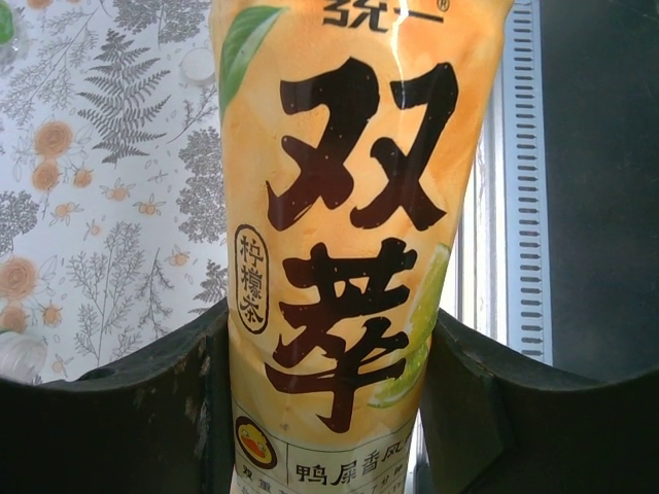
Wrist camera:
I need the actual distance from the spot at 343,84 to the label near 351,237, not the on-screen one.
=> Roughly 2.5 centimetres.
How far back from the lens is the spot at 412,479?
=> I'd say 34.7 centimetres.
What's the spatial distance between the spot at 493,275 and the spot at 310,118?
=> Best guess: 35.5 centimetres.
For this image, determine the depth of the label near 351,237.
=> Approximately 7.2 centimetres.
